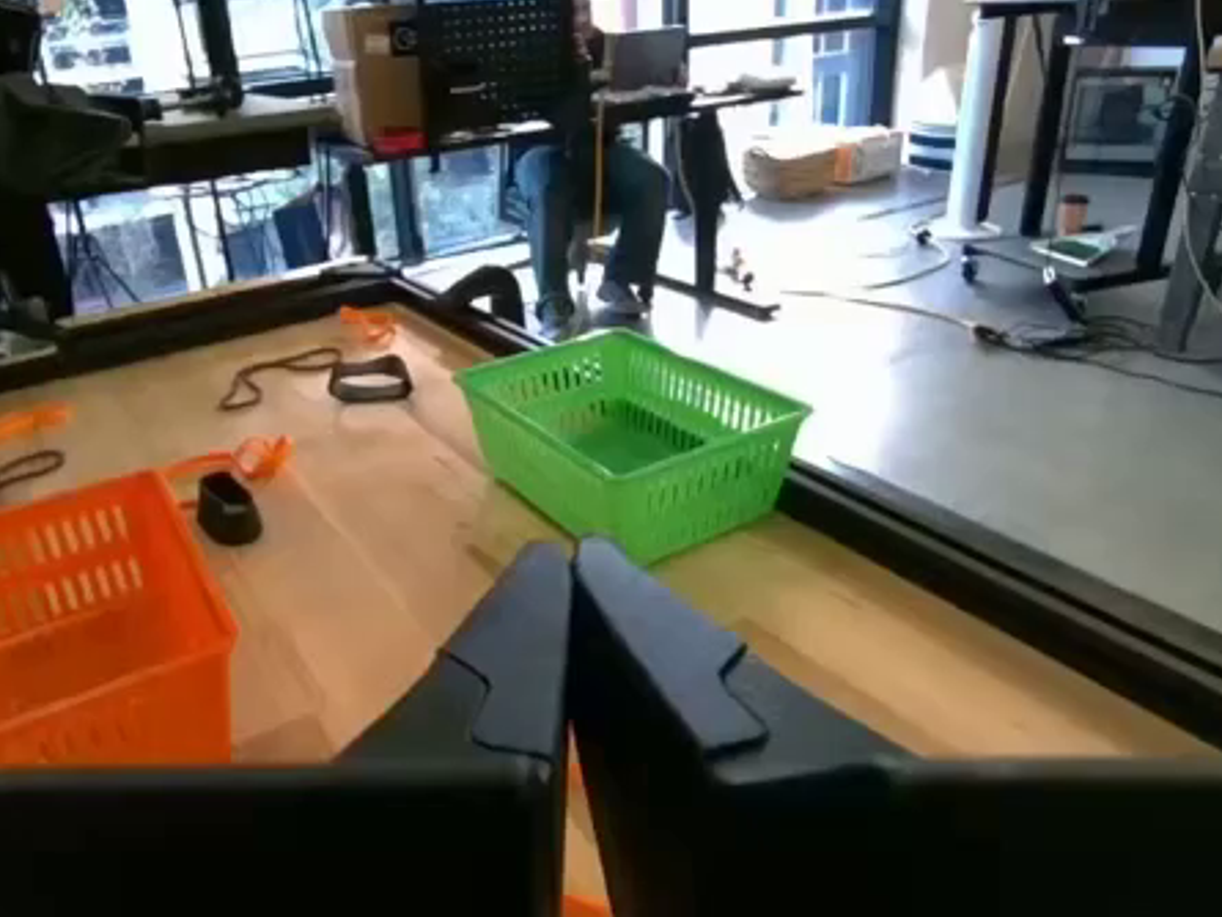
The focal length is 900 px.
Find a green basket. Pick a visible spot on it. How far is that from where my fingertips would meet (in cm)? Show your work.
Where the fingertips would meet: pixel (576, 576), depth ≈ 10.9 cm
Green basket: pixel (632, 437), depth ≈ 50.1 cm
Forward = object depth - fingertip depth = 50.1 - 10.9 = 39.2 cm
Right of the fingertips ≈ 7.0 cm
Down from the fingertips ≈ -1.1 cm
Straight-line distance = √(forward² + right² + down²) = √(39.2² + 7.0² + (-1.1)²) = 39.8 cm
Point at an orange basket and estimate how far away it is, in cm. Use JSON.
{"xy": [48, 624], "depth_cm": 38.2}
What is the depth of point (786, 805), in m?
0.047
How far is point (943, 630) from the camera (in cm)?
34.2
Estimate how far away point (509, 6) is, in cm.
229.1
